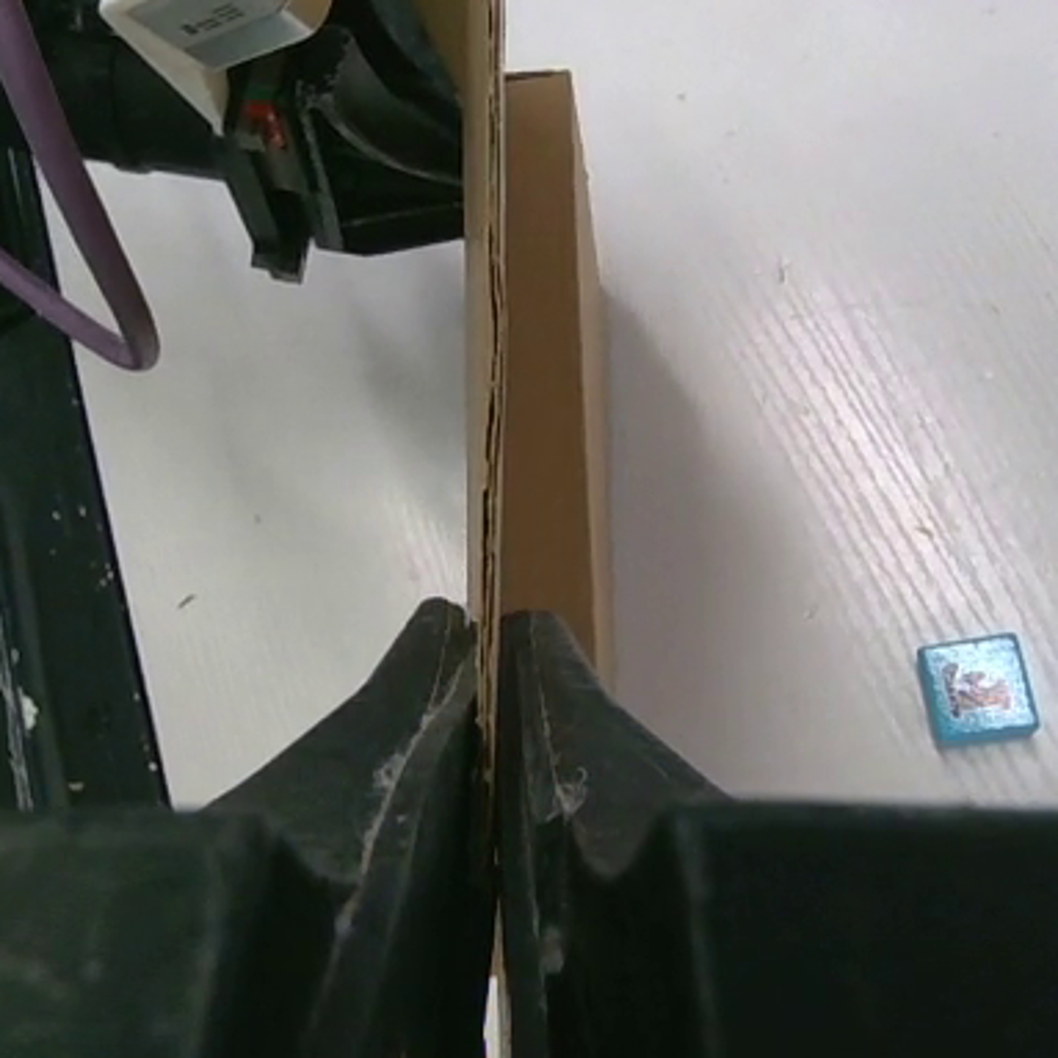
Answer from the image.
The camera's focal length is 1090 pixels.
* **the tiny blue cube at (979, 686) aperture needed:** 3.0 centimeters.
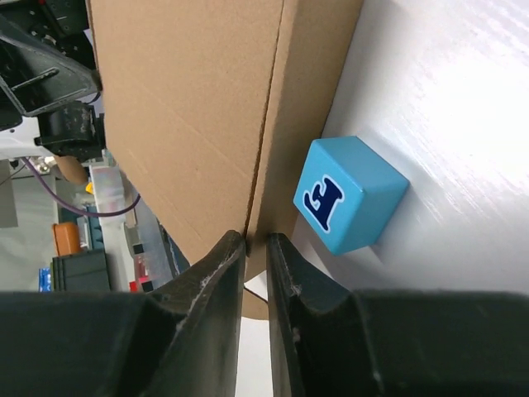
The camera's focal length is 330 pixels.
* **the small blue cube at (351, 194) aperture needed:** 3.5 centimeters.
